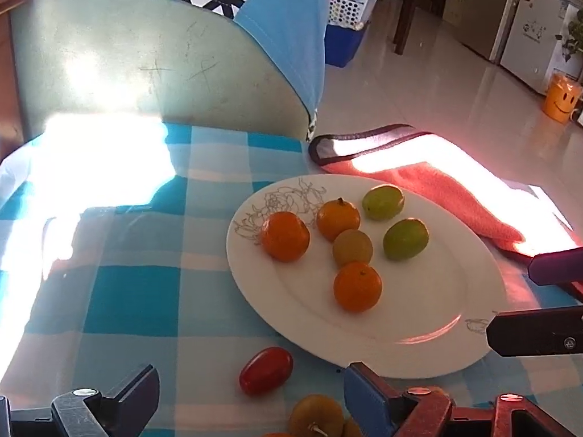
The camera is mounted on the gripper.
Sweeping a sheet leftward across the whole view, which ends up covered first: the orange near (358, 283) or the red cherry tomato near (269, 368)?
The orange.

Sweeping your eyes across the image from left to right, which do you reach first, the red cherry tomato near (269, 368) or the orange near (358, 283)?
The red cherry tomato.

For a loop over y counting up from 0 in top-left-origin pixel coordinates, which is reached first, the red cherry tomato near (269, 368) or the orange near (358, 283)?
The orange.

